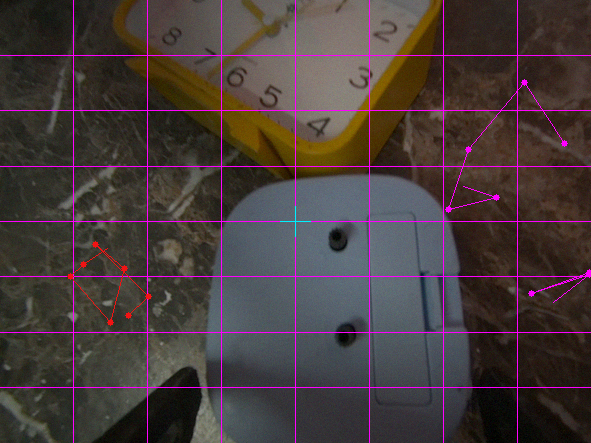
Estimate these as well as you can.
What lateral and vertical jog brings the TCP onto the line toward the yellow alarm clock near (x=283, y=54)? Left 2.8 centimetres and up 9.6 centimetres.
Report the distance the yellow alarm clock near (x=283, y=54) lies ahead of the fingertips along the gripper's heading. 9.6 centimetres.
